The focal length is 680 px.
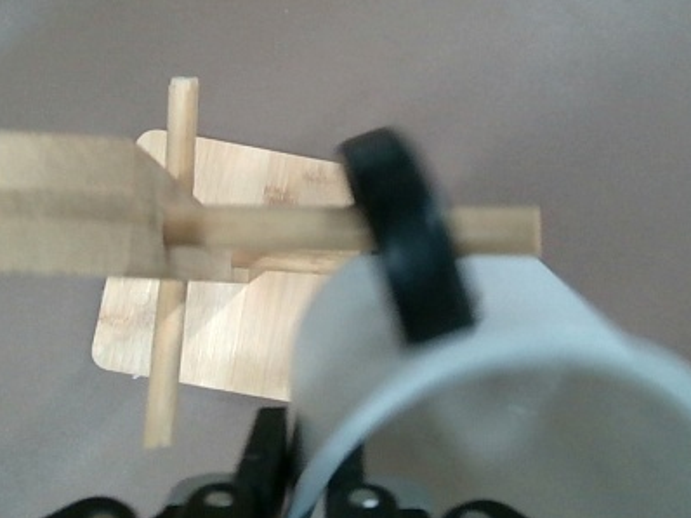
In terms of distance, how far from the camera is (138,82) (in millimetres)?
458

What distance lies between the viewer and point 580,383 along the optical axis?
19.0cm

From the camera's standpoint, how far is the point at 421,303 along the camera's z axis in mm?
121

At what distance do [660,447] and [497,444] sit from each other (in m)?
0.055

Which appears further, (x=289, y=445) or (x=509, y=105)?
(x=509, y=105)

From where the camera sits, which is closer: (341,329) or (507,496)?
(341,329)

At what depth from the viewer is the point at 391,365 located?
12.4 centimetres

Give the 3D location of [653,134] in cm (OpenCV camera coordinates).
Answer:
(22.3, -9.0, 47.9)

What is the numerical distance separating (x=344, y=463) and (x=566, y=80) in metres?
0.413

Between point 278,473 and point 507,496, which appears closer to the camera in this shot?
point 278,473

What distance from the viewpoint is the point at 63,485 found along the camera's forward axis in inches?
17.51

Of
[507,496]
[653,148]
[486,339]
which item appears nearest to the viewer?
[486,339]

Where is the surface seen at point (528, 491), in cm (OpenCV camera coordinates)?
(5.4, 6.8, 20.2)

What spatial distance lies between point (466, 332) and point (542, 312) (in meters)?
0.028

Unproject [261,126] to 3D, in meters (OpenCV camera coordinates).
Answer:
(-0.058, -0.092, 0.462)

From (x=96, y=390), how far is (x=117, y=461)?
0.158 feet

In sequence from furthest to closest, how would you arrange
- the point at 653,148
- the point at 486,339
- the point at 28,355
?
the point at 653,148
the point at 28,355
the point at 486,339

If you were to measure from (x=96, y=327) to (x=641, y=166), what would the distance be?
0.393 meters

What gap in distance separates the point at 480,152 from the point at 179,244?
0.358 metres

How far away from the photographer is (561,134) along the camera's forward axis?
0.475m

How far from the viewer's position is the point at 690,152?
480 millimetres

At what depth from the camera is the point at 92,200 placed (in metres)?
0.116

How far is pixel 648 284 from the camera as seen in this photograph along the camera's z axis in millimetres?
474
